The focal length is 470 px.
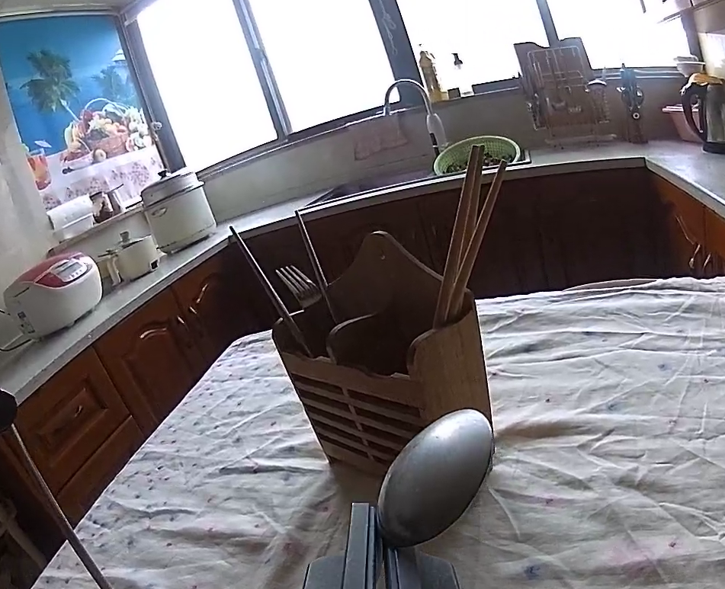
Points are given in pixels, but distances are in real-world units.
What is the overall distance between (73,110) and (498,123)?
1890 millimetres

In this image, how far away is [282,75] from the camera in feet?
7.037

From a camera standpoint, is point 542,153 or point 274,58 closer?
point 542,153

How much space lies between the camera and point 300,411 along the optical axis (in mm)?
495

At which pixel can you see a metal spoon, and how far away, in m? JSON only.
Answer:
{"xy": [436, 478], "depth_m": 0.094}

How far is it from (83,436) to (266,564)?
0.958 m

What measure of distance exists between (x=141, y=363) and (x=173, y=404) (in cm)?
17.1

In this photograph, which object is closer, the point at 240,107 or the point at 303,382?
the point at 303,382

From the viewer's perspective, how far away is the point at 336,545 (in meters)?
0.305

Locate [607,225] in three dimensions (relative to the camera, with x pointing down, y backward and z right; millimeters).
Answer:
(-237, -1258, 715)

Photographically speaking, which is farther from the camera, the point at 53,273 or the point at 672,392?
the point at 53,273

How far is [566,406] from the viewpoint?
1.227 ft

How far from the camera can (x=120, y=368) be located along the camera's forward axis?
3.797 feet

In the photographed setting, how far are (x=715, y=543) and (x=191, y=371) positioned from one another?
56.50 inches

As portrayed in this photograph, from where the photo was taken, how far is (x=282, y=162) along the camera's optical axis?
6.957 feet

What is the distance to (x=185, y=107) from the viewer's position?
2.338m

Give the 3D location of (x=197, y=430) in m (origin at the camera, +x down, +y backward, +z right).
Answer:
(0.157, -0.522, -0.199)

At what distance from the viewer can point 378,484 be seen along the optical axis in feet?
1.157
